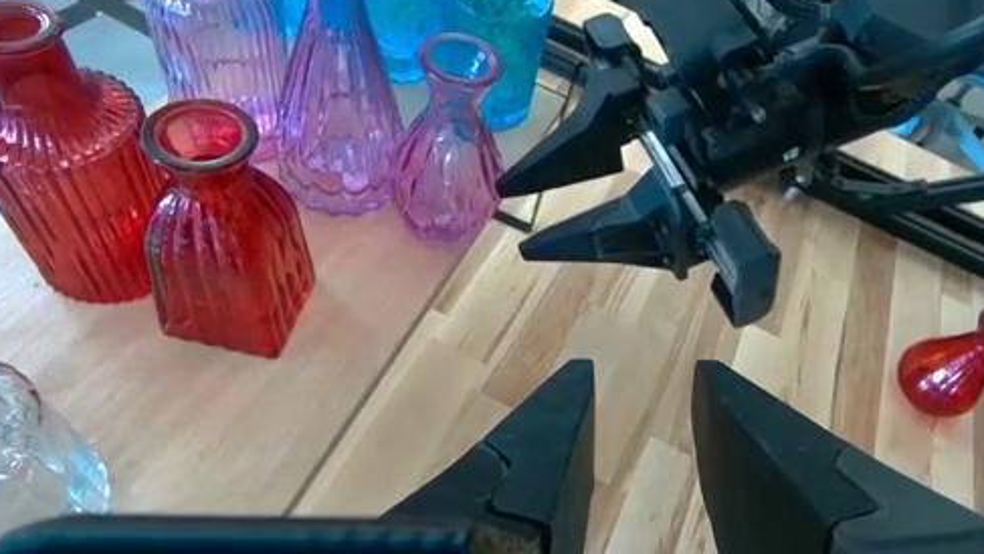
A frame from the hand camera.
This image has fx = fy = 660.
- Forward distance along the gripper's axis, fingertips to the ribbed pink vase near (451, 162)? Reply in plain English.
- Approximately 23.0 cm.
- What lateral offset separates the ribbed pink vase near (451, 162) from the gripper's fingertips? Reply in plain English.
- 8.1 cm left to line up with the ribbed pink vase near (451, 162).
